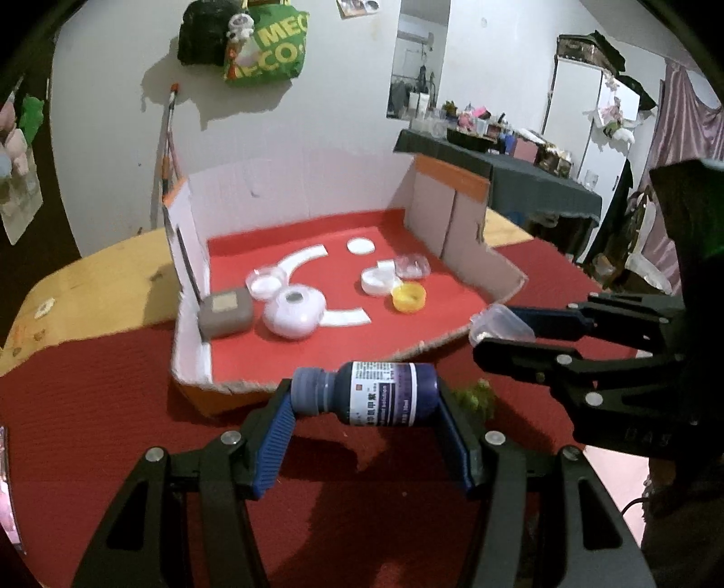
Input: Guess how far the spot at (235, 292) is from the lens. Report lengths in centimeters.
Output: 23.9 cm.
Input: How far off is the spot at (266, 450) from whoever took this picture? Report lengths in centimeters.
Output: 7.7 cm.
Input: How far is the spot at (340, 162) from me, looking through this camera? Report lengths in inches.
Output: 11.8 in.
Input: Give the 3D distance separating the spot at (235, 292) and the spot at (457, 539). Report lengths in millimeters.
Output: 264 mm.
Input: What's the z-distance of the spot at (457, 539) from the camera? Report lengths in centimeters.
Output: 12.1 cm.
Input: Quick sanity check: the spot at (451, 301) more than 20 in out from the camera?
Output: No.
